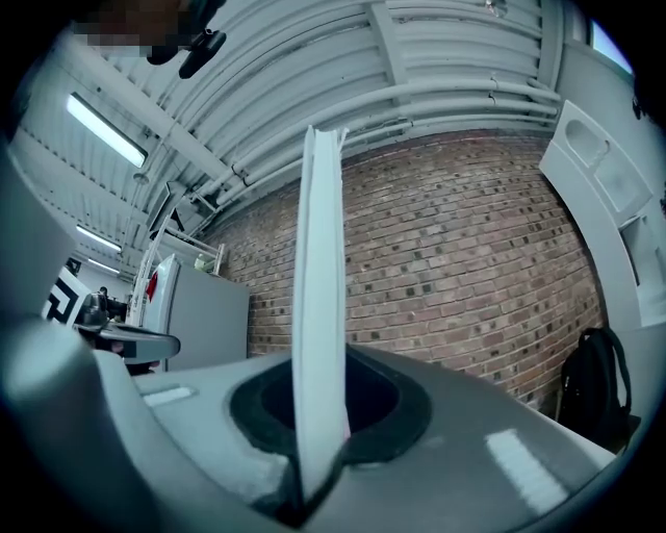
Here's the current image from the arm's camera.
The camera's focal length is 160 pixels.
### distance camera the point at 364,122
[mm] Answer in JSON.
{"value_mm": 913}

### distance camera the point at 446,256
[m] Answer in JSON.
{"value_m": 0.681}

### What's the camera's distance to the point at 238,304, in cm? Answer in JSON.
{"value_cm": 90.6}

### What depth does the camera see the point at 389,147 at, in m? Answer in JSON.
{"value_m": 1.085}

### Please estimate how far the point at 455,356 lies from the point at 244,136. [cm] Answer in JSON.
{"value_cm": 230.3}

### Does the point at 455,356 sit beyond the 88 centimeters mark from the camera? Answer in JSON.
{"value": false}

